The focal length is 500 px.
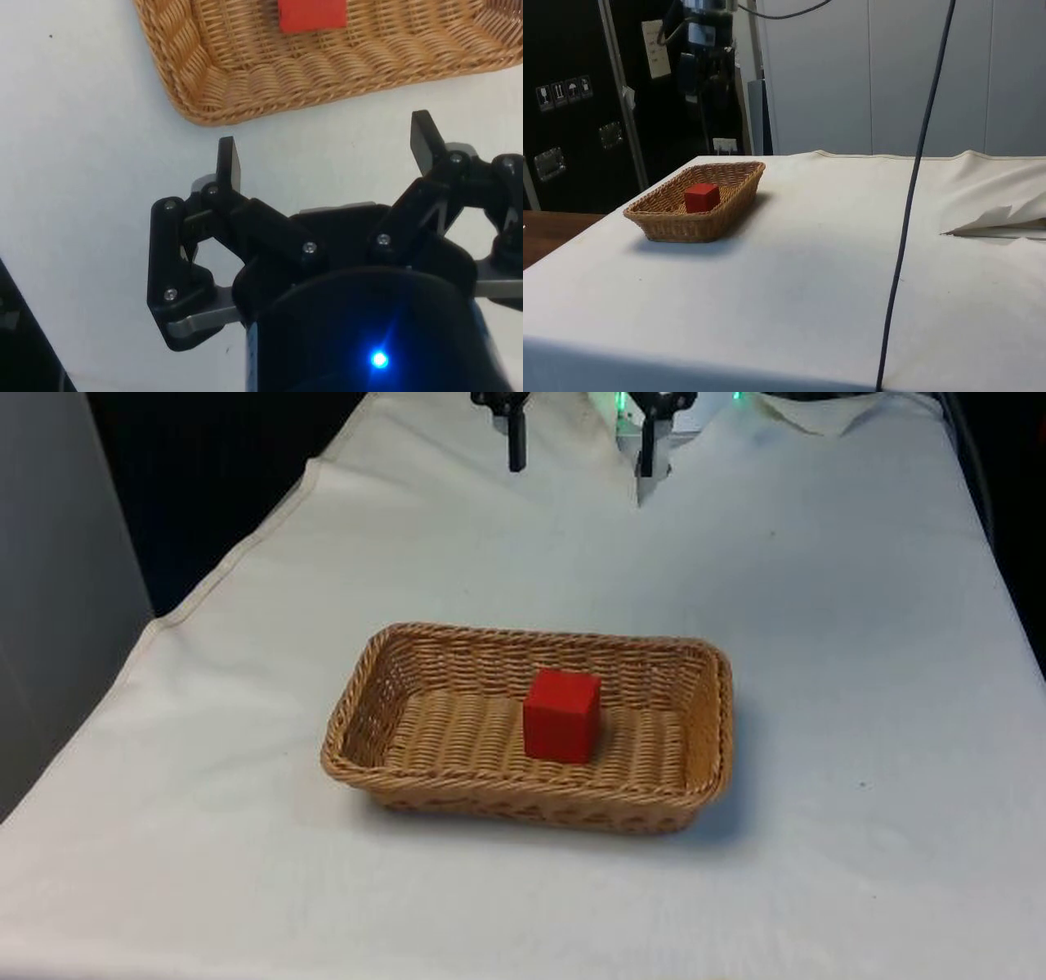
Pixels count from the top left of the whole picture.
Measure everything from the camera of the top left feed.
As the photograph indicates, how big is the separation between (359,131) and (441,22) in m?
0.117

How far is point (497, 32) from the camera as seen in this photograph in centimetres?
39.6

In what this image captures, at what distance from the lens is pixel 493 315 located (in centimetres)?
58.5

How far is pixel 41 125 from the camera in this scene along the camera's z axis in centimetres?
48.8

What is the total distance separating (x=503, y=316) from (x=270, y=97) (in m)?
0.394

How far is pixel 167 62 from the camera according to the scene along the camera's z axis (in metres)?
0.390

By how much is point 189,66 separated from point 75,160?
0.173 metres

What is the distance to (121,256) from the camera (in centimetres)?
56.3

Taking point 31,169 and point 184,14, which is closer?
point 184,14

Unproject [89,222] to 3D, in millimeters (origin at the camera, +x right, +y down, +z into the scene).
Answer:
(-188, 19, 541)

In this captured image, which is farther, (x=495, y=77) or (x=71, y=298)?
(x=71, y=298)

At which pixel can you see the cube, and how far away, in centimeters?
[311,13], 36.7 centimeters

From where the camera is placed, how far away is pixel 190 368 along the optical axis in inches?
25.53

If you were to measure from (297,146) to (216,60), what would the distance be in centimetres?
11.5

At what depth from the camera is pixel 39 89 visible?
0.469m

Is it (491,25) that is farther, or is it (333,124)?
(333,124)

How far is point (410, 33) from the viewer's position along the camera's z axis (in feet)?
1.396

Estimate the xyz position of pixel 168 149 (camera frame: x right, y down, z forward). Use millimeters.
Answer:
(-95, -55, 496)
